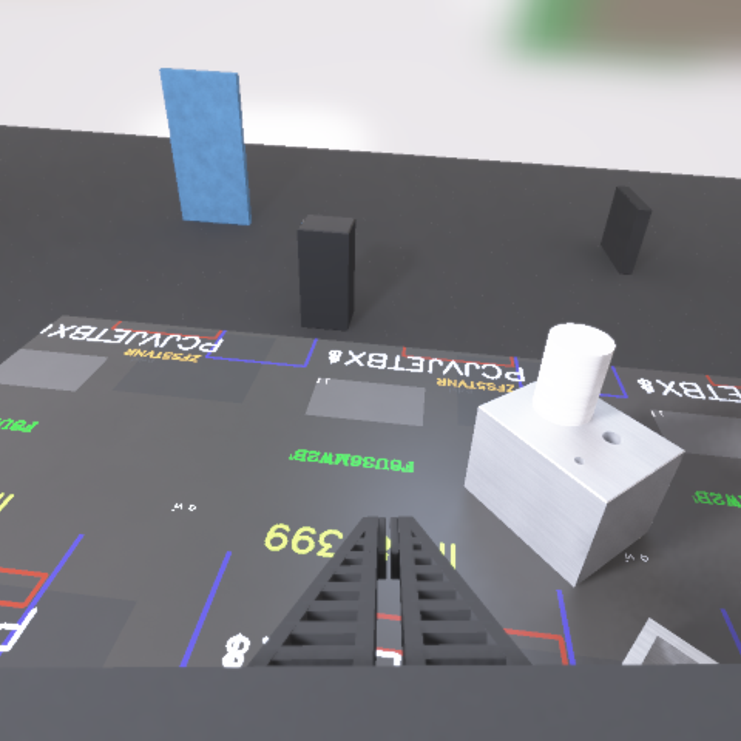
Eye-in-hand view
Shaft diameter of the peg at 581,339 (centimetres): 2.8 cm
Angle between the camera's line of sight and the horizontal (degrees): 34°
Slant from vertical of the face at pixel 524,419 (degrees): 90°
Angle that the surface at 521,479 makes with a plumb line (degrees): 0°
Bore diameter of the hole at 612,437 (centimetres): 0.9 cm
